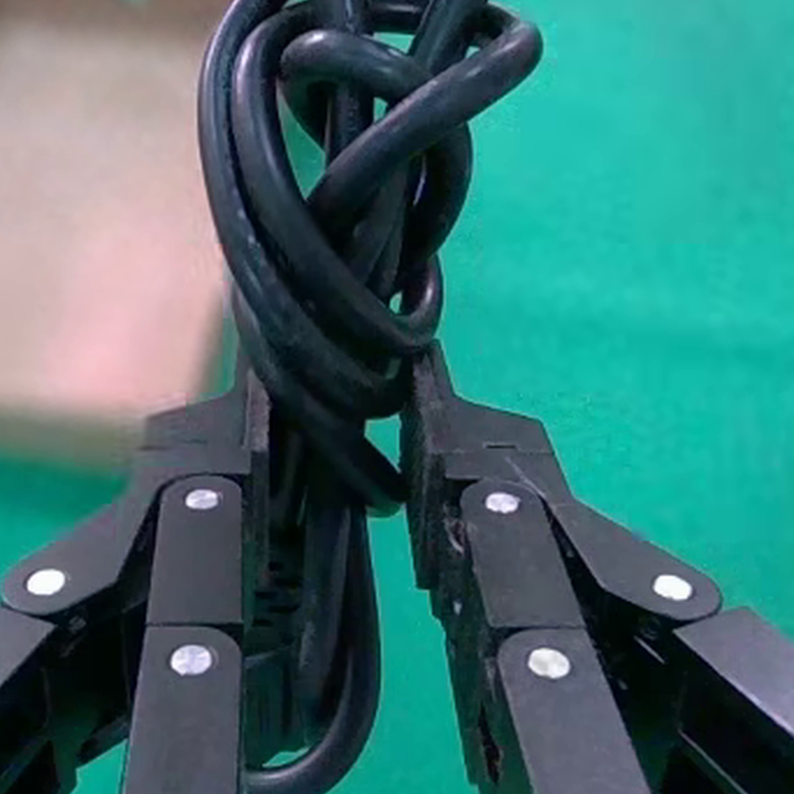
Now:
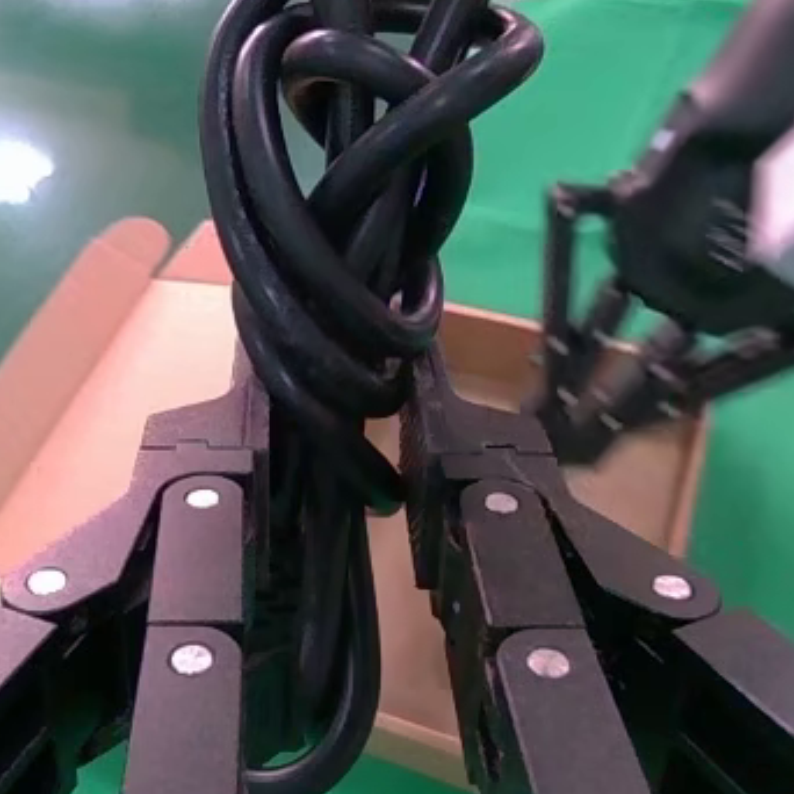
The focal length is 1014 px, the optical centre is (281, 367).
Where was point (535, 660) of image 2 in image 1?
on the gripper
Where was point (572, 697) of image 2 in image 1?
on the gripper
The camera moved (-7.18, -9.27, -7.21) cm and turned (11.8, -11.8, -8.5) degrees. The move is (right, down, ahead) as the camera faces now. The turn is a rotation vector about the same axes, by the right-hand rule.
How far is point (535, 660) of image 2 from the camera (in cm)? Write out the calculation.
Same point in image 1: it moves with the camera, so can't triangulate
Estimated depth ≈ 9.6 cm
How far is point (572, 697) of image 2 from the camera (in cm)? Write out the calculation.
Same point in image 1: it moves with the camera, so can't triangulate
Estimated depth ≈ 9.2 cm
